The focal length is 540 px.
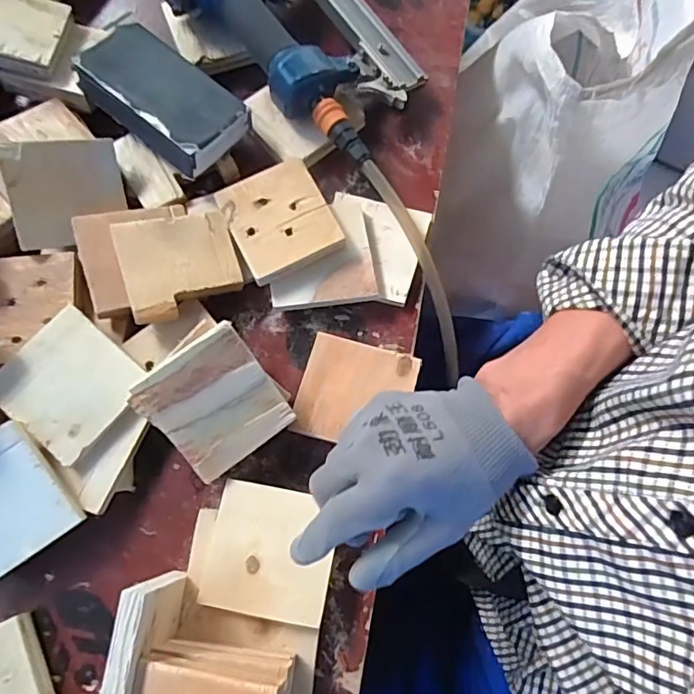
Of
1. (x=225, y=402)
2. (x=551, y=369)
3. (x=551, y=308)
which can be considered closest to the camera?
(x=551, y=369)

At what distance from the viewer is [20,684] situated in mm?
384

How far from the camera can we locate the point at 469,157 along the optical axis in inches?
28.54

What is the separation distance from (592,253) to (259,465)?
0.29 meters

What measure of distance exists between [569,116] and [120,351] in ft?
1.36

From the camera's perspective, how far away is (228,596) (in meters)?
0.39

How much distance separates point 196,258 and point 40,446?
18.6 cm

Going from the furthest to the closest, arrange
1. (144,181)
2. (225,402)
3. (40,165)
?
(144,181)
(40,165)
(225,402)

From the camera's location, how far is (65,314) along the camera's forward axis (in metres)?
0.44

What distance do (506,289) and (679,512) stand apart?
0.63 meters

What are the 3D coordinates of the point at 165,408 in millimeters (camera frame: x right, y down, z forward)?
(-129, 45, 391)

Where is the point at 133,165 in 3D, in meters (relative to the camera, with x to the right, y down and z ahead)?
(-0.190, -0.161, 0.497)

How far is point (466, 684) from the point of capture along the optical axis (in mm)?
501

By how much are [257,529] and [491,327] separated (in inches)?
11.91

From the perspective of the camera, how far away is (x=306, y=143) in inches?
19.89

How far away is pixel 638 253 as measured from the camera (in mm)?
325

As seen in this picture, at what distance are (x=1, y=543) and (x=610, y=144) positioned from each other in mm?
600

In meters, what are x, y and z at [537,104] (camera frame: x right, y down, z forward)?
(0.186, -0.235, 0.528)

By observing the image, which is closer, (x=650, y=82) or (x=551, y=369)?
(x=551, y=369)

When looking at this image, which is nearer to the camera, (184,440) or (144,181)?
(184,440)

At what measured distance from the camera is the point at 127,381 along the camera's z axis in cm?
42.6

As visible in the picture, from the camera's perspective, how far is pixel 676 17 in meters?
0.56

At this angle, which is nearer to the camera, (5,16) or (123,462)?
(123,462)
